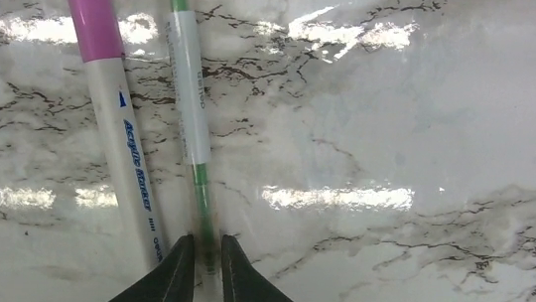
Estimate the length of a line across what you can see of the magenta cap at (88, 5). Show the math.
Physical size ~ 1.2 cm
Opposite edges: (71, 10), (109, 1)
Apparent size = sqrt((109 - 71)**2 + (10 - 1)**2) = 39 px
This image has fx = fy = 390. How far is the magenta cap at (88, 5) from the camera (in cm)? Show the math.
Distance from the camera = focal length * physical size / apparent size = 390 * 1.2 / 39 = 12.0 cm
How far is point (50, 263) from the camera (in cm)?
15.4
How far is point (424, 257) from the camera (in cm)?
15.9
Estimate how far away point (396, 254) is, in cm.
15.8
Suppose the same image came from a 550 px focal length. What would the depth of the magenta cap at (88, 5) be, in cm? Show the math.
Distance from the camera = focal length * physical size / apparent size = 550 * 1.2 / 39 = 16.9 cm
